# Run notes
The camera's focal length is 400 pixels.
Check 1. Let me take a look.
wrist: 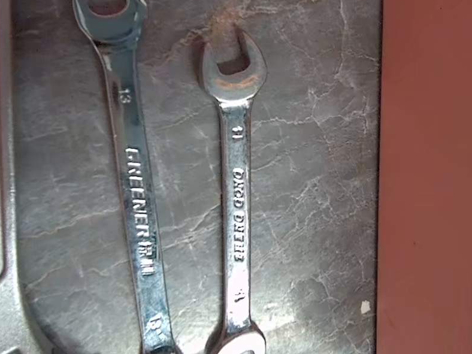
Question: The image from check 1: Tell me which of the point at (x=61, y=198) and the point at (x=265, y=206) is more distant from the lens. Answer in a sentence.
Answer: Checking the point at (x=61, y=198) against the point at (x=265, y=206), the farther from the camera turns out to be the point at (x=265, y=206).

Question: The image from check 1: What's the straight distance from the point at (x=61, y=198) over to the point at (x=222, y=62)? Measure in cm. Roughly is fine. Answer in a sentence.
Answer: The point at (x=61, y=198) and the point at (x=222, y=62) are 8 cm apart.

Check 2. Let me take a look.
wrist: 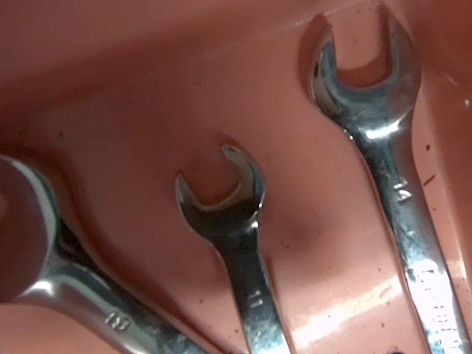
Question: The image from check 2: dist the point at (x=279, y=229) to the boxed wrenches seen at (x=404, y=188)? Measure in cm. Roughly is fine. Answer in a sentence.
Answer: The point at (x=279, y=229) and the boxed wrenches seen at (x=404, y=188) are 4 cm apart.

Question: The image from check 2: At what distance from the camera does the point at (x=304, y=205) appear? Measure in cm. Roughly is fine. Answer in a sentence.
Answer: The z-distance from the camera to the point at (x=304, y=205) is 11 cm.

